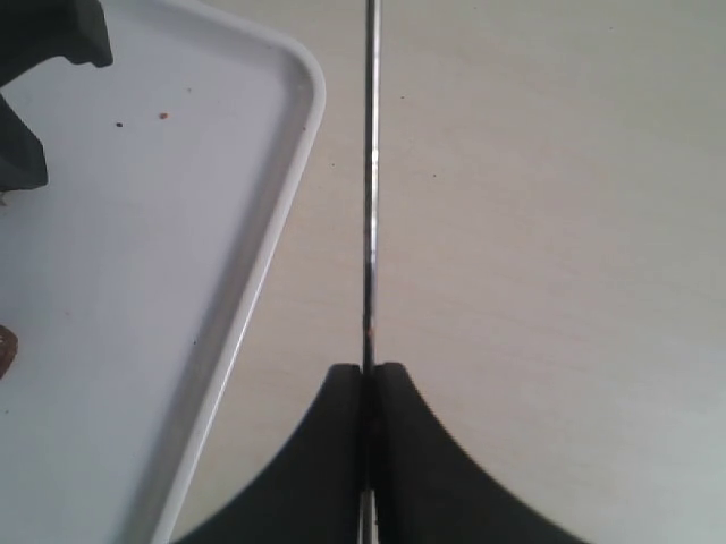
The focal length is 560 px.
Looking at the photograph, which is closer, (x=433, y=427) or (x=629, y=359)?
(x=433, y=427)

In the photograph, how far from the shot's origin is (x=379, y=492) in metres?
0.100

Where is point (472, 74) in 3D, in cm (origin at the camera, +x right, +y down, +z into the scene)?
(5.8, -9.2, 29.2)

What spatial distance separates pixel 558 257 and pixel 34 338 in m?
0.238

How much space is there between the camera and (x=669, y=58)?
0.312 metres

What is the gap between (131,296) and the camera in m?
0.242

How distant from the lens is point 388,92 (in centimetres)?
28.2

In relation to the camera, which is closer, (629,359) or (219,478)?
(219,478)

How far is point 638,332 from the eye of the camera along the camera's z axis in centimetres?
27.5

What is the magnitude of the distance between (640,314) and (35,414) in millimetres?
275

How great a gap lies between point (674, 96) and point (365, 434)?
28.8 centimetres

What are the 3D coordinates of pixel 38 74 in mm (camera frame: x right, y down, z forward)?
(-146, -80, 256)

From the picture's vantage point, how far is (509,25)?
0.301m

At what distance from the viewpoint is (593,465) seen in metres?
0.258

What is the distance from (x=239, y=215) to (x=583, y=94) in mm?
191

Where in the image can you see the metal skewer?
(370, 170)

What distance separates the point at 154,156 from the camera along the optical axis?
0.256 metres

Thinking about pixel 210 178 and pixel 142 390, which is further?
pixel 210 178
